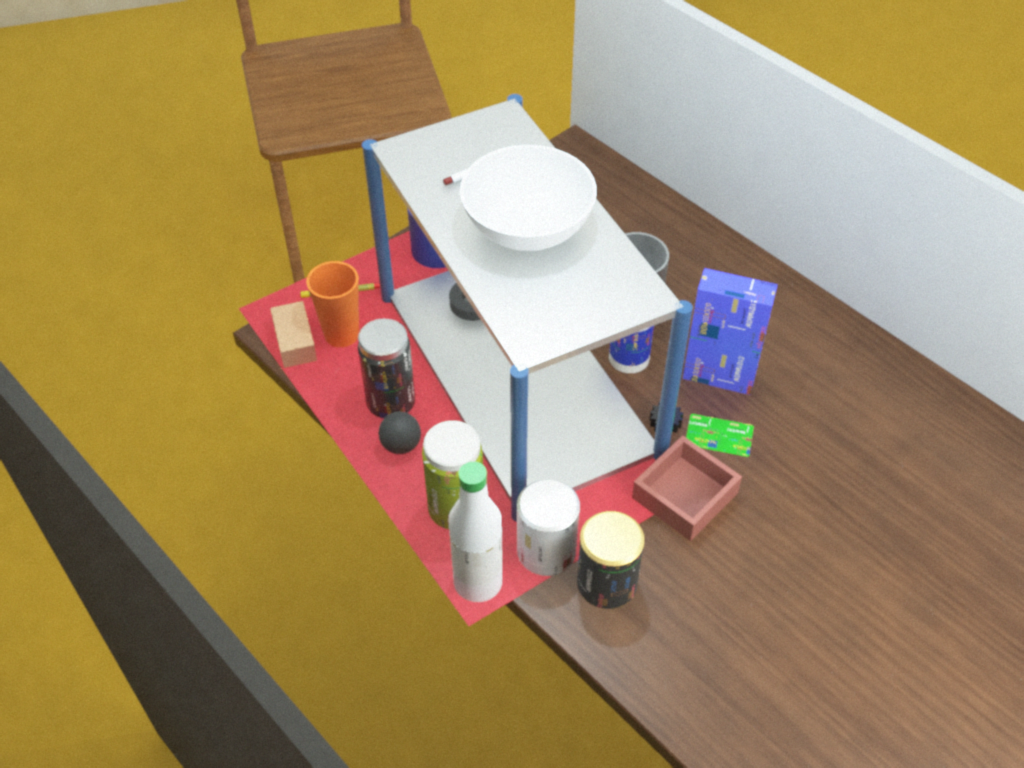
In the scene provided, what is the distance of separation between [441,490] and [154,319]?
172.2 cm

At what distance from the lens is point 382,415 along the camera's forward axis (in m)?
1.619

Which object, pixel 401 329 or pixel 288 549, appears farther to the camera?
pixel 288 549

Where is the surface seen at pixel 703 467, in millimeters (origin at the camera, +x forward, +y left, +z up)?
(1562, -250, -109)

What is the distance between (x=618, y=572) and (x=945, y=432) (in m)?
0.543

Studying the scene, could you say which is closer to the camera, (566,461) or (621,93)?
(566,461)

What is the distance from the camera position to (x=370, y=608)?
2.439 m

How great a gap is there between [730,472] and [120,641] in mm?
898

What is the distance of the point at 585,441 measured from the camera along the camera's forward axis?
1591mm

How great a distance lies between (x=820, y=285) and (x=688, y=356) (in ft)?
0.944

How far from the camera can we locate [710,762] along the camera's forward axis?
4.354 feet

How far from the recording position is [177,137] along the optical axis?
3387mm

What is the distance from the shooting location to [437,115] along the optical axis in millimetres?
2718

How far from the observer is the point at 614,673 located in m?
1.395

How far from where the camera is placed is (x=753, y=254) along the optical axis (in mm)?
1832

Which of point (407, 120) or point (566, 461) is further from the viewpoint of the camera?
point (407, 120)

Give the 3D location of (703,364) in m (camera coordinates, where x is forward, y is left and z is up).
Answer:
(1.640, -0.263, 0.027)
